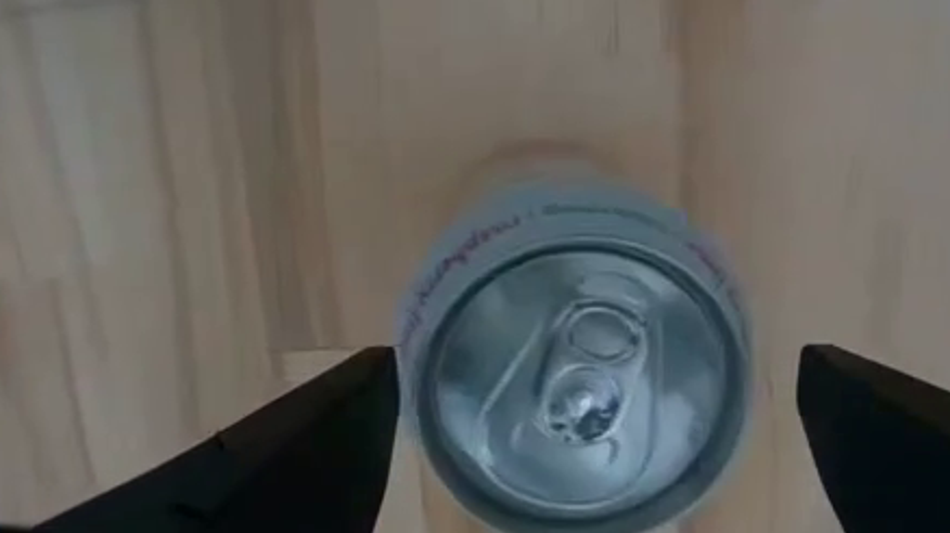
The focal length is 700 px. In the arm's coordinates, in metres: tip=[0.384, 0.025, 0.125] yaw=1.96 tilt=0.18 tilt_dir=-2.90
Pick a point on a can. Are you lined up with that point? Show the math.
Can: pixel (578, 380)
Spot straight below the gripper: (590, 375)
Gap right in the image ≈ -0.002 m
Gap up in the image ≈ 0.000 m
Image right, in the arm's axes = (cos(yaw), sin(yaw)) = (cos(1.96), sin(1.96)) = (-0.379, 0.925)
Image up, in the arm's axes = (-sin(yaw), cos(yaw)) = (-0.925, -0.379)
Move = gap right × image right + gap up × image up = -0.002 × (-0.379, 0.925) + 0.000 × (-0.925, -0.379) = (0.001, -0.002) m
Goal = tip + move = (0.384, 0.025) + (0.001, -0.002) = (0.385, 0.023) m
Distance to move = √(0.001² + (-0.002)²) = 0.002 m
Lined up (within 0.02 m)? 0.002 < 0.02, so yes
